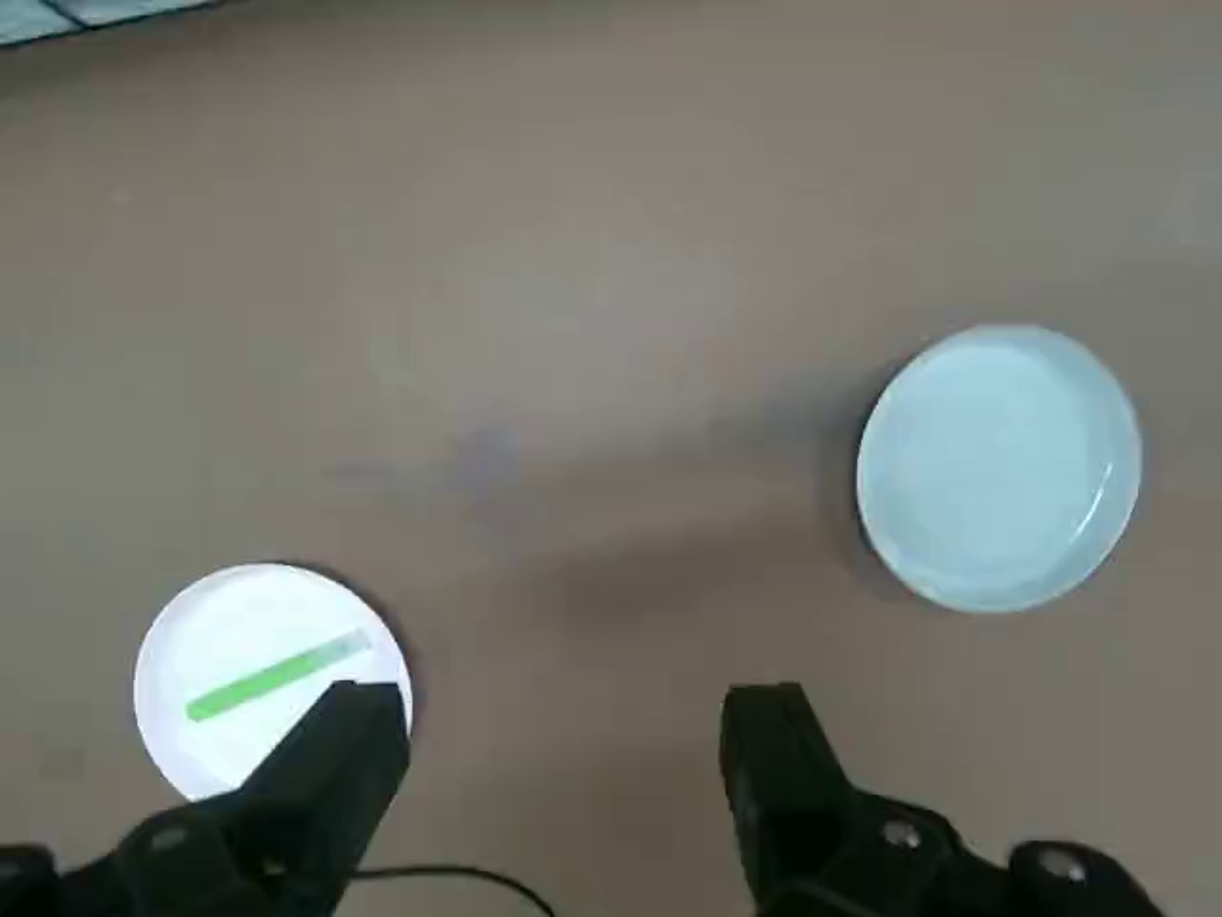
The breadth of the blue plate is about 0.187 m.
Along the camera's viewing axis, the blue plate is 0.482 m out.
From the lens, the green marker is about 0.497 m away.
